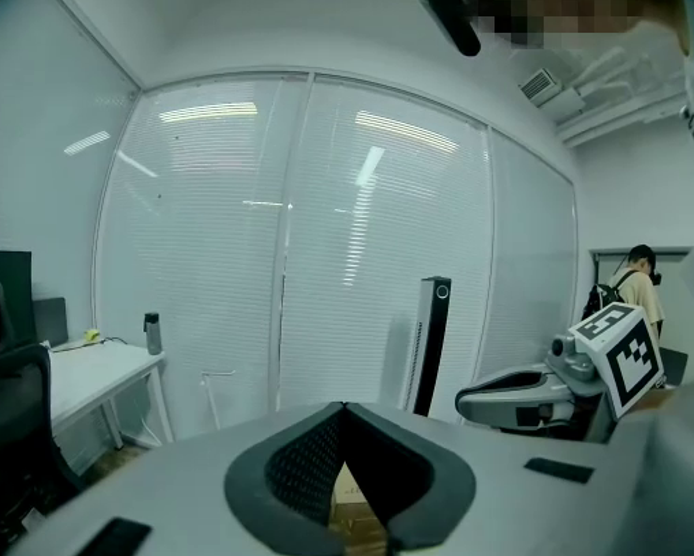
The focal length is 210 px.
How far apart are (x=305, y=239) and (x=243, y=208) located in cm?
33.5

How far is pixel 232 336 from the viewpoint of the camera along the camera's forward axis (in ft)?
2.941

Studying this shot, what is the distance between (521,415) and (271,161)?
1.175 m

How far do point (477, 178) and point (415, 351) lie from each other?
109.7 cm

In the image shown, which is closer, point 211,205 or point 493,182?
point 211,205

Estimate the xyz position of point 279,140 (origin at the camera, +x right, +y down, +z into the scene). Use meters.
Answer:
(-0.336, -0.702, 0.929)

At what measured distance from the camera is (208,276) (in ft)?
2.892

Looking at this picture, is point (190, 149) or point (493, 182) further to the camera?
point (493, 182)

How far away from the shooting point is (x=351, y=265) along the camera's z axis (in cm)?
97.7

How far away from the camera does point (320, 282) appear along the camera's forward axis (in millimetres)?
956

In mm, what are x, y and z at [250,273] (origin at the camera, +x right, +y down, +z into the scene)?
(-448, -24, 913)

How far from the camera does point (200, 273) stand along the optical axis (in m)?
0.875

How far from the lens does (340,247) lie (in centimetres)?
97.0

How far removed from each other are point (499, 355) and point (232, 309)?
160.8 centimetres

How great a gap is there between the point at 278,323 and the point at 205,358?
436 millimetres

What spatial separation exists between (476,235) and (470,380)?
888 mm

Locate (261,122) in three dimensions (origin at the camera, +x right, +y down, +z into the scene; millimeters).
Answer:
(-438, -823, 914)

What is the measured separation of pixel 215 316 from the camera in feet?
2.903

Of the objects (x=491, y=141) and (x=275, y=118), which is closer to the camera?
(x=275, y=118)

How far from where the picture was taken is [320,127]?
957 millimetres

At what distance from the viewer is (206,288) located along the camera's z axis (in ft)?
2.887
